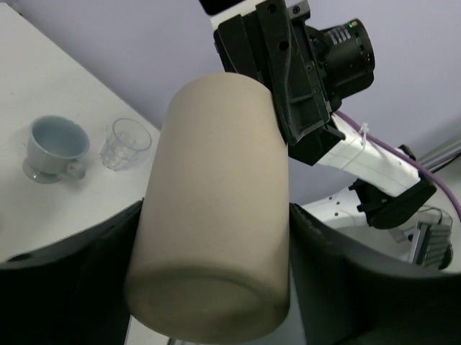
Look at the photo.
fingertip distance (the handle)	384 mm.
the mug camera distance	479 mm.
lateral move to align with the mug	Left: 290 mm.
